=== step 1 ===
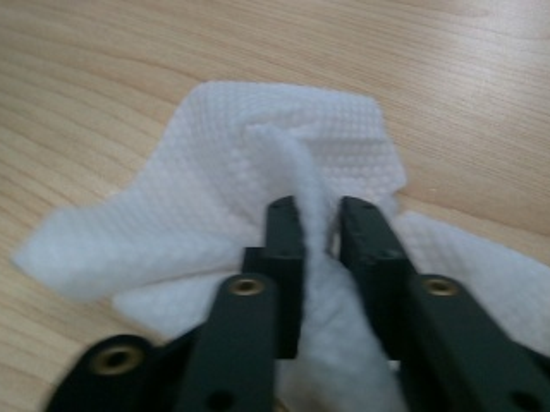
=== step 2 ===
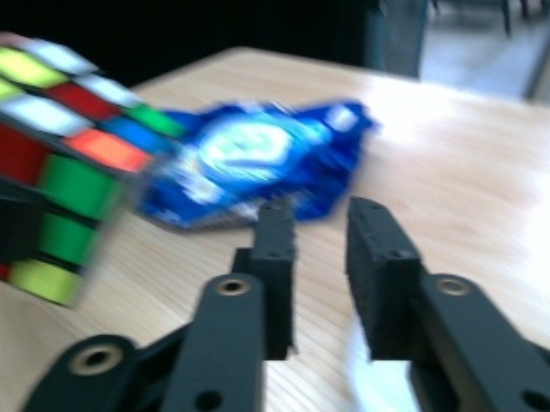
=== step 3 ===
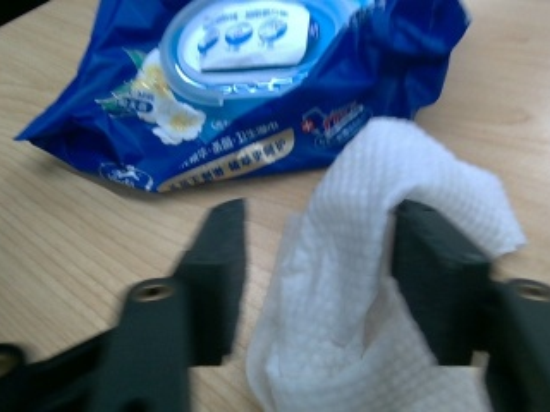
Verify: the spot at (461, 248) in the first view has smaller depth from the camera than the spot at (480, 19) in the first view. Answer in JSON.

{"result": true}

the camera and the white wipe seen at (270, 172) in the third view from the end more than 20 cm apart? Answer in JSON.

{"result": false}

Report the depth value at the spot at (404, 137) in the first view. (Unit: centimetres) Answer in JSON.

{"result_cm": 13.5}

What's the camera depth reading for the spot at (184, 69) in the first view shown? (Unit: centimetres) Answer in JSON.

{"result_cm": 15.4}

